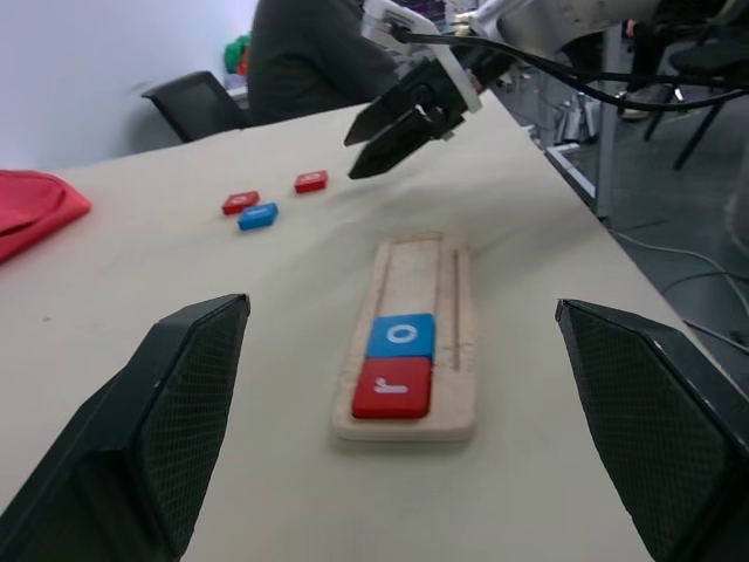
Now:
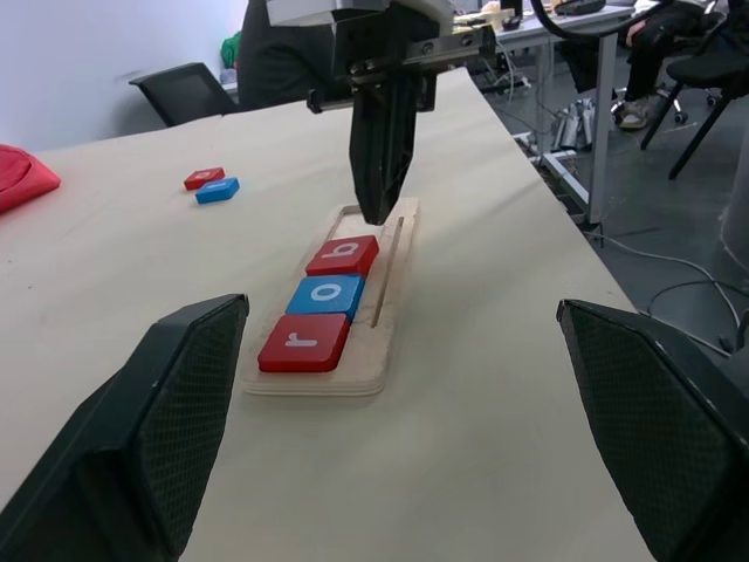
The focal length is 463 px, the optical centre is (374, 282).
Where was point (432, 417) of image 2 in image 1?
[528, 461]
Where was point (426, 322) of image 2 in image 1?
[501, 361]
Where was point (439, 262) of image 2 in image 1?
[501, 297]
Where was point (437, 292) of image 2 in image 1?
[505, 329]
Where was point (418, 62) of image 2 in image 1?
moved
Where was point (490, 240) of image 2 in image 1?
[547, 273]
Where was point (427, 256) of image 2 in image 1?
[488, 291]
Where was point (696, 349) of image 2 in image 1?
on the gripper
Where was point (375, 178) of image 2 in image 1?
moved
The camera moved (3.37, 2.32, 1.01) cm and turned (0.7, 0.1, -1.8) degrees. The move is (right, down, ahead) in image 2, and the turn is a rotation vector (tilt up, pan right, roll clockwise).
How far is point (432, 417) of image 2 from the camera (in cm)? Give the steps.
In image 1: (528, 461)
Lens distortion: small
Corrected for the turn = (528, 461) rotated by (-0.7, -0.1, 1.8) degrees = (522, 472)
Disparity in x = 522 − 432 = 90 px
Pixels from centre = 522 − 374 = 148 px
Depth = (focal length × move right − pixels from centre × move ahead) / disparity = (463 × 3.37 − 148 × 1.01) / 90 = (1560.31 − 149.48) / 90 = 1410.83 / 90 = 15.7 cm
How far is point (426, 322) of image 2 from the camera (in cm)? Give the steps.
In image 1: (501, 361)
Lens distortion: small
Corrected for the turn = (501, 361) rotated by (-0.7, -0.1, 1.8) degrees = (498, 371)
Disparity in x = 498 − 426 = 72 px
Pixels from centre = 498 − 374 = 124 px
Depth = (focal length × move right − pixels from centre × move ahead) / disparity = (463 × 3.37 − 124 × 1.01) / 72 = (1560.31 − 125.24) / 72 = 1435.07 / 72 = 19.9 cm
